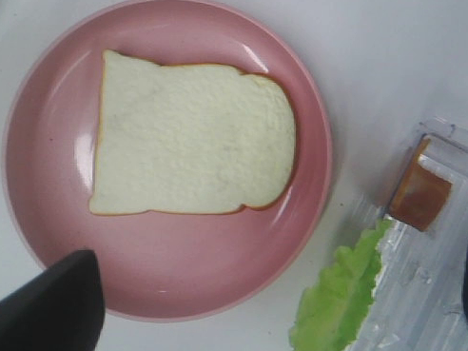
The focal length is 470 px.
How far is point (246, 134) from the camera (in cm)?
31.2
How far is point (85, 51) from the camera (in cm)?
31.6
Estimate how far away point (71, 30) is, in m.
0.298
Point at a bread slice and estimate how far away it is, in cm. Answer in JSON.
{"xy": [196, 138], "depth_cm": 30.8}
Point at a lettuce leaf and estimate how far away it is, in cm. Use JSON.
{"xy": [334, 306], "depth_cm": 27.3}
